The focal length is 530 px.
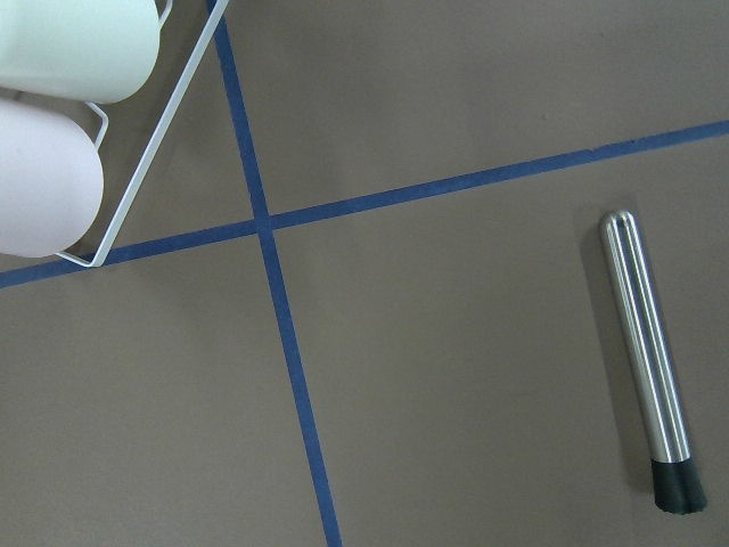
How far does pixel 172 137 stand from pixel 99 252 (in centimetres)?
8.9

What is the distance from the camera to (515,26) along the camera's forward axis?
14.52 inches

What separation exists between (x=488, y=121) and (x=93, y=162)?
25.0 centimetres

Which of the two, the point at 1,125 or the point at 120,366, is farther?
the point at 120,366

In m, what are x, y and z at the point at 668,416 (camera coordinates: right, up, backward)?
(0.208, -0.096, -0.363)

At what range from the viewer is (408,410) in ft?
1.214

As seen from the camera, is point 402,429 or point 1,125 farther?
point 402,429

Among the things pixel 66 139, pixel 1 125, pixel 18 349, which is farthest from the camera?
pixel 18 349

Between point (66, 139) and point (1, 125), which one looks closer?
point (1, 125)

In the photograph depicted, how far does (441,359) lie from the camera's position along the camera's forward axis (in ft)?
1.217

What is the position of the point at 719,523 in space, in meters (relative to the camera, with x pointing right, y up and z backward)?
(0.261, -0.182, -0.387)

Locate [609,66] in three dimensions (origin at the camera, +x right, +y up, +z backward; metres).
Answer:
(0.173, 0.148, -0.374)

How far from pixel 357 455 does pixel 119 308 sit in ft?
0.624

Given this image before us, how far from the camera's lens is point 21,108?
0.235 m

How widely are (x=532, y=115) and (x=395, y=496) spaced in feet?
0.928

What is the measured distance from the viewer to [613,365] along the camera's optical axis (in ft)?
1.242

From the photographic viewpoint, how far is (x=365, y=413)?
1.207 feet

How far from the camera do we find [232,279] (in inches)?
14.18

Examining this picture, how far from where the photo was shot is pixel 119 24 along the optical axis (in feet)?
0.790

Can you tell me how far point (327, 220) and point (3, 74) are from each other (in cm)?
19.8

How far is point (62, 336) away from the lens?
0.353m

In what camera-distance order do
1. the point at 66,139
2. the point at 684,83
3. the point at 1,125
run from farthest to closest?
1. the point at 684,83
2. the point at 66,139
3. the point at 1,125

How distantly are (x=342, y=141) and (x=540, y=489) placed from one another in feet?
0.925
